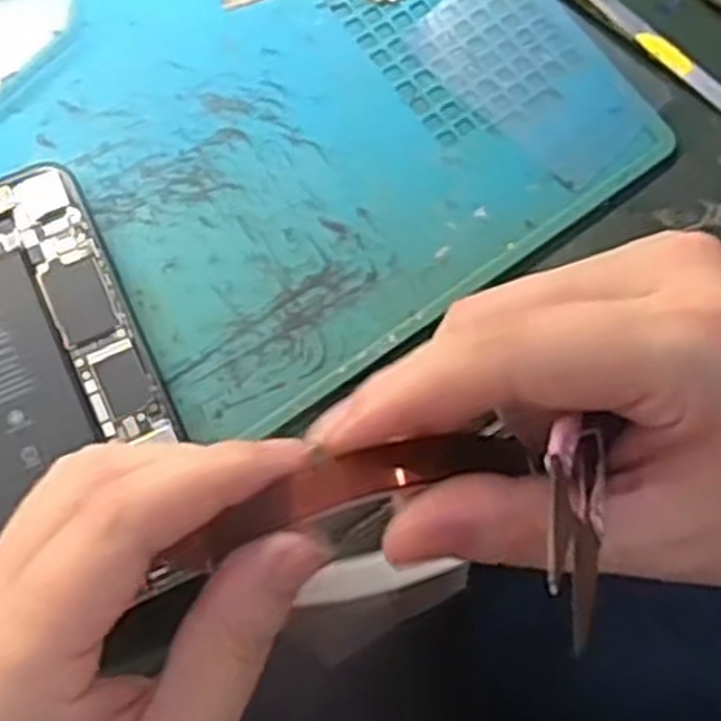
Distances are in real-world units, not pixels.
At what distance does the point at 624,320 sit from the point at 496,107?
0.17 meters

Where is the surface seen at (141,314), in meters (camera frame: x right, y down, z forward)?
(-0.073, -0.016, 0.326)

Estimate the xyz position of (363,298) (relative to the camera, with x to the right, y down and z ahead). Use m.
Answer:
(0.001, -0.021, 0.329)

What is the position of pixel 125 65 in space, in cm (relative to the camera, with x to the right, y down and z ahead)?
(-8.5, -10.7, 34.8)

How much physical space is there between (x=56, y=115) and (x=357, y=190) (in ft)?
0.36

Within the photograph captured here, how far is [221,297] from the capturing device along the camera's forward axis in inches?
12.93

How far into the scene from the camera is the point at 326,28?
354 mm

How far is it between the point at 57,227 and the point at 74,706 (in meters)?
0.18

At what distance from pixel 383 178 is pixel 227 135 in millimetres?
58

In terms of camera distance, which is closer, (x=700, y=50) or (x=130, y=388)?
(x=130, y=388)

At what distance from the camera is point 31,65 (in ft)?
1.14

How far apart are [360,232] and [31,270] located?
11.1 centimetres

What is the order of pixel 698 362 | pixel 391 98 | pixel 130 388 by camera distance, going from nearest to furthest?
pixel 698 362, pixel 130 388, pixel 391 98

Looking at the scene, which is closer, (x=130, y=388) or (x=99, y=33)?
(x=130, y=388)

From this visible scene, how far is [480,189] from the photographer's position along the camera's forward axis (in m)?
0.34

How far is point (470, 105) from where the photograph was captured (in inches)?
13.67

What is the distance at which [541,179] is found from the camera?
34.0 centimetres

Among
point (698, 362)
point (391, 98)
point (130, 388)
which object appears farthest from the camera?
point (391, 98)

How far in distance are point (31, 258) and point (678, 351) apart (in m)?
0.22

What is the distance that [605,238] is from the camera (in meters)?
0.34

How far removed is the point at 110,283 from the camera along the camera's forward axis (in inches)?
12.68

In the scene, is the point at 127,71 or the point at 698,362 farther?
the point at 127,71

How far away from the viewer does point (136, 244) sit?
1.091 feet
